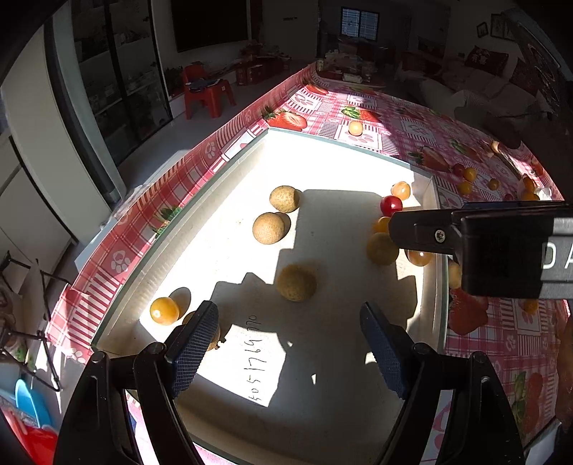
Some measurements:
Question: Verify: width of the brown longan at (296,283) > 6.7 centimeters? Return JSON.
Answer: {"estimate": false}

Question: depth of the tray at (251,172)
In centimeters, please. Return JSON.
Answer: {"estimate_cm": 23.7}

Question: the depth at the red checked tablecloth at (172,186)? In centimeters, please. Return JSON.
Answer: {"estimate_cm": 18.0}

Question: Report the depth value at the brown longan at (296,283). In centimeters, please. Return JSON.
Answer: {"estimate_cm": 13.8}

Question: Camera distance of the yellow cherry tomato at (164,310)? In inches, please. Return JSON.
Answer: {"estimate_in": 4.8}

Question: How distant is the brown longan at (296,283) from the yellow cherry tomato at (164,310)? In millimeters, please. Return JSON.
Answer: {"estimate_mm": 88}

